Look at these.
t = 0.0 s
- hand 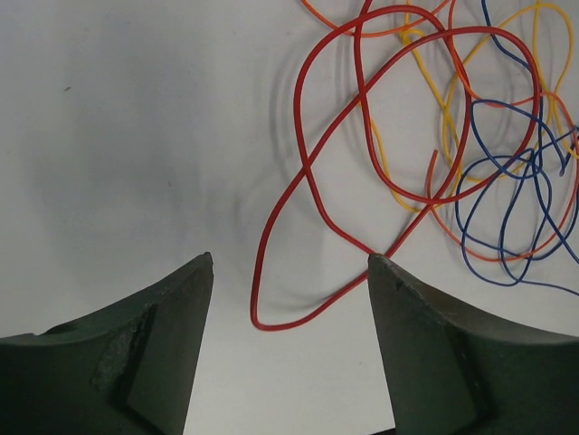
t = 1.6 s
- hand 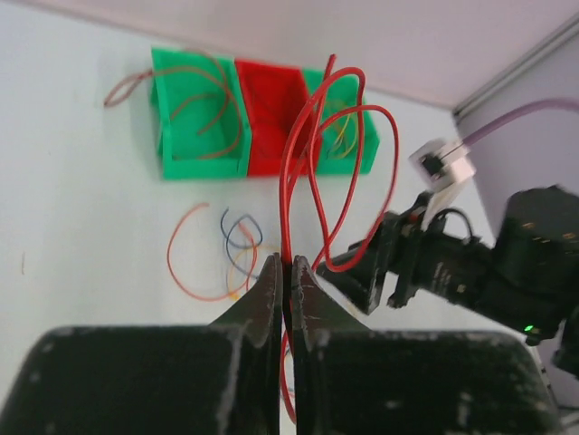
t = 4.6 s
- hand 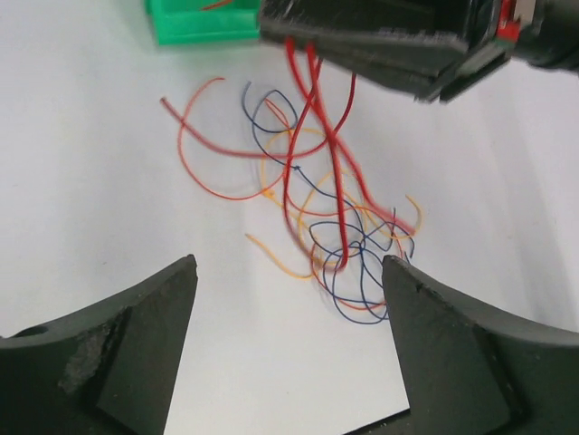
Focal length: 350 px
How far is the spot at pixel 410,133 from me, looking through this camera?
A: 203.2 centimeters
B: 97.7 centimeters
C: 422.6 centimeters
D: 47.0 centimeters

D

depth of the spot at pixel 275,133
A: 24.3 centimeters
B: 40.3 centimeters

B

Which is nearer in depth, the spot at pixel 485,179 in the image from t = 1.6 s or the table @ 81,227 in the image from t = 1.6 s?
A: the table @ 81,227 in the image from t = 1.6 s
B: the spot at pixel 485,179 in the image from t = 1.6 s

A

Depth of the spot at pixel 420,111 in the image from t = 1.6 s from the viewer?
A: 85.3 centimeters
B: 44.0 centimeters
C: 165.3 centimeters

A

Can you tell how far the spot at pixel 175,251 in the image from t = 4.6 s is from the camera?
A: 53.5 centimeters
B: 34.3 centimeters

B

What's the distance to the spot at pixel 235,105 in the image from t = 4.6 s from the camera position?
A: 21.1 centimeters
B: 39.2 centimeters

B

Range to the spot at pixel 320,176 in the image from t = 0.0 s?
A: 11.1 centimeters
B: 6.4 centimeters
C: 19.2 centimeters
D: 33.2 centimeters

C

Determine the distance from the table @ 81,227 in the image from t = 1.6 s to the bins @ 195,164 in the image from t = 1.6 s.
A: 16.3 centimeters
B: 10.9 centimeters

A

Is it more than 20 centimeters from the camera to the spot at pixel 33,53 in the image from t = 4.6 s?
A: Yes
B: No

A

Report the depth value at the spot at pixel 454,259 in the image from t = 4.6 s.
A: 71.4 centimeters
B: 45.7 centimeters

B

